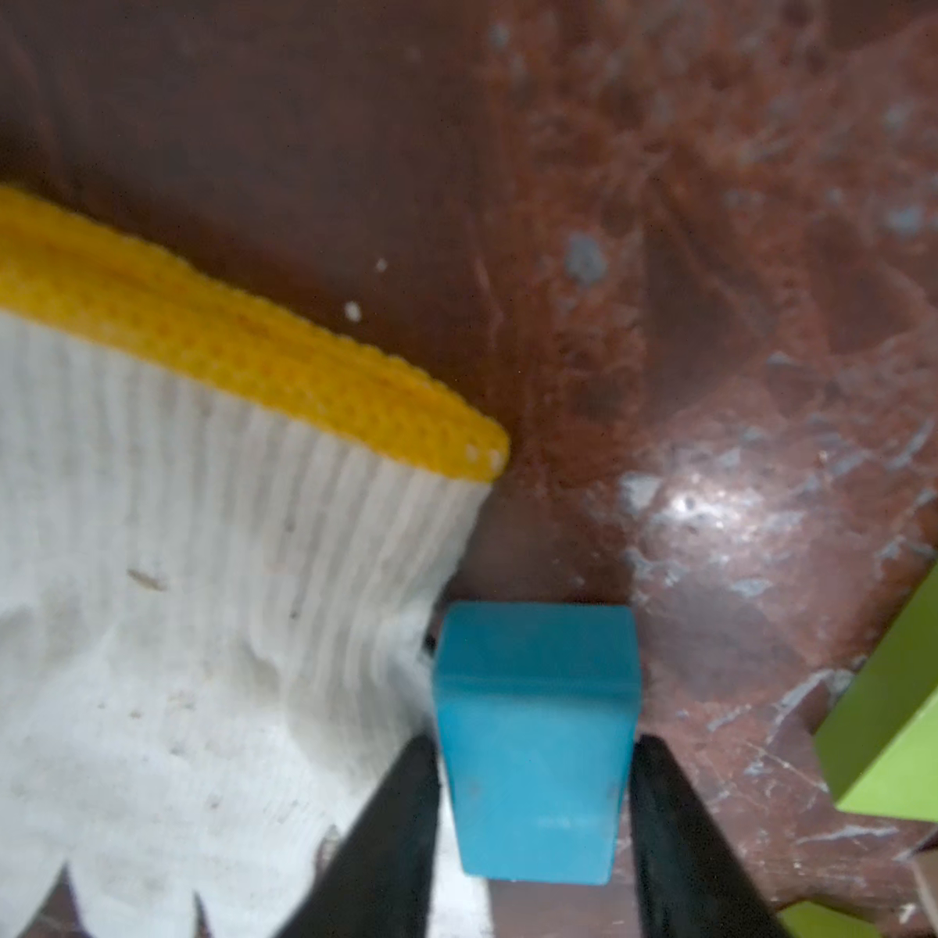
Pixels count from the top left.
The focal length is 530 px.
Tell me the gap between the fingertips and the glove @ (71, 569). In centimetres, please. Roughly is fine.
8 centimetres
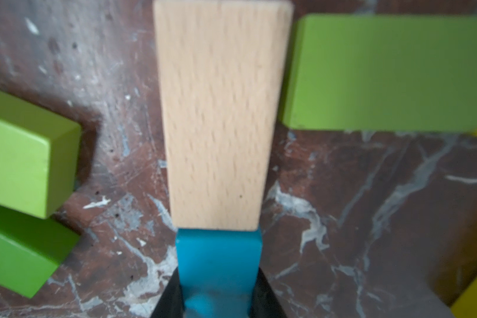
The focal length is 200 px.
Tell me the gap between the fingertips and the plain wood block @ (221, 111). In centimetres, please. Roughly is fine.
8 centimetres
